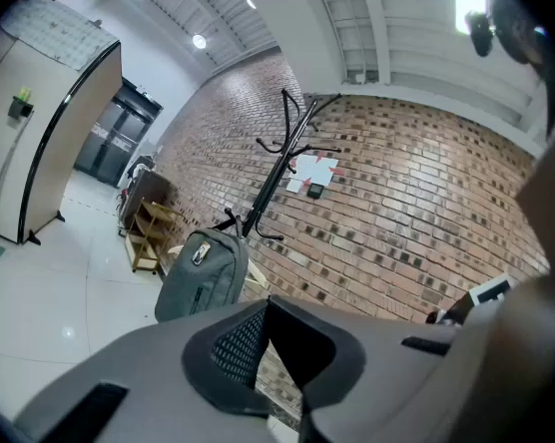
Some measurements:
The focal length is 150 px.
Looking at this photo, would you say the backpack at (203, 272) is nearer to the camera than point (280, 94)?
(1) Yes
(2) No
=> (1) Yes
Between point (229, 183) and point (217, 118), how much farther out is the latter?
(1) 1.73 m
(2) 1.07 m
(3) 0.41 m
(4) 0.66 m
=> (4) 0.66 m
Distance of point (220, 269) from the lens?
(1) 0.64 m
(2) 0.36 m
=> (2) 0.36 m
Point (217, 118) and the backpack at (203, 272): distance?
(1) 4.96 m
(2) 2.45 m
=> (2) 2.45 m
Would you say point (204, 168) sits under 0.7 m away from the camera?
(1) No
(2) Yes
=> (1) No
